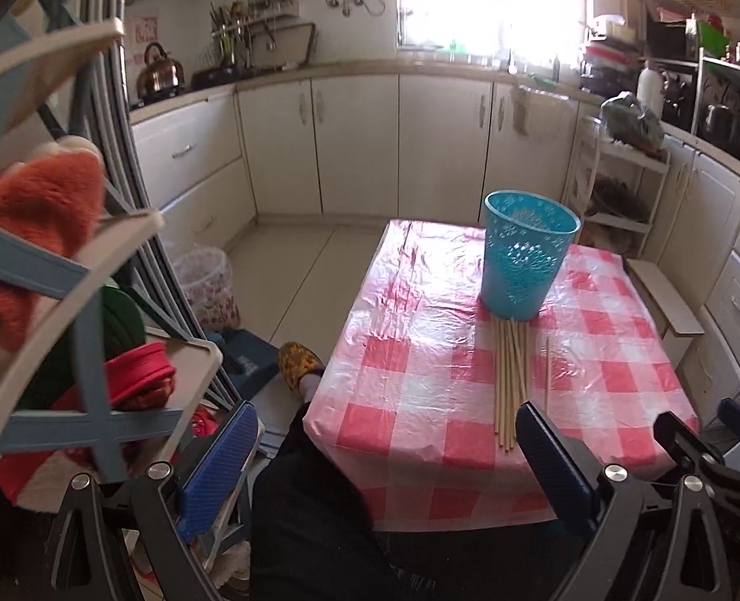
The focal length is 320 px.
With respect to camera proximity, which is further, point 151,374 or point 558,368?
point 558,368

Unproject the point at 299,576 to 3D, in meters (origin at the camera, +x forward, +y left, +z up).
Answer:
(0.214, 0.071, -0.257)

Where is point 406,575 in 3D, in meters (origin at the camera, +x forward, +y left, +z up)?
(0.484, -0.069, -0.568)

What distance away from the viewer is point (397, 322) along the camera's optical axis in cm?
44.7

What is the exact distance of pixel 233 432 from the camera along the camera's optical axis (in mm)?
91

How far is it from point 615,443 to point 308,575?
14.29 inches

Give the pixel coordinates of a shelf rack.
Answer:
(73, 308)

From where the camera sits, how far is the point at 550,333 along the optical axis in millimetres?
421

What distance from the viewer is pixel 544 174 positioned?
3.803 ft

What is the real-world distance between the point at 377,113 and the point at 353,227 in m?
0.583

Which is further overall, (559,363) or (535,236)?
(559,363)

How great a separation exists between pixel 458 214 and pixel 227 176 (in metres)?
1.076

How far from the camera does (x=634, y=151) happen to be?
755mm

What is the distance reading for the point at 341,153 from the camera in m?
1.321

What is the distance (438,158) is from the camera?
1248 mm

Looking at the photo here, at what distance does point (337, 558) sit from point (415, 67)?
1.415 m

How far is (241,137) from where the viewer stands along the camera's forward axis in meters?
1.325

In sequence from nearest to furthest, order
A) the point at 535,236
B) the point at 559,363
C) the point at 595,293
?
the point at 535,236, the point at 559,363, the point at 595,293
